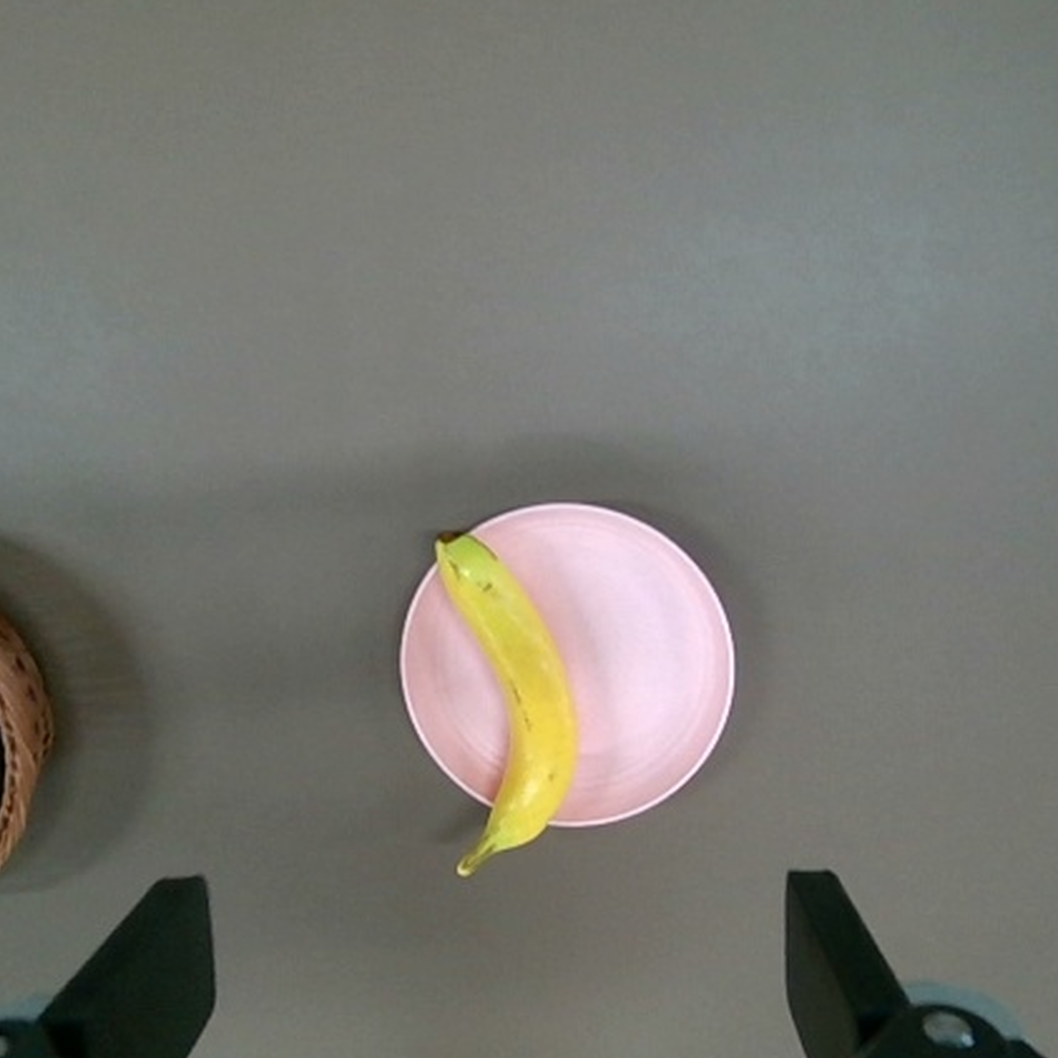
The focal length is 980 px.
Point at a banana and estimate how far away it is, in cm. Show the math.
Position in the image: (488, 596)
Edge pixels: (500, 562), (521, 843)
Apparent span = √((521 - 500)² + (843 - 562)²) = 282 px
Actual span ≈ 16.9 cm
Depth = focal length · actual span / apparent span = 980 · 16.9 / 282 = 58.7 cm
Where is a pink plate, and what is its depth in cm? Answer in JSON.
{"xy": [634, 614], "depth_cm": 58.2}
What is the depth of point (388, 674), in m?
0.609
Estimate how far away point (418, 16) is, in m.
0.538
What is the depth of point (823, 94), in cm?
52.7
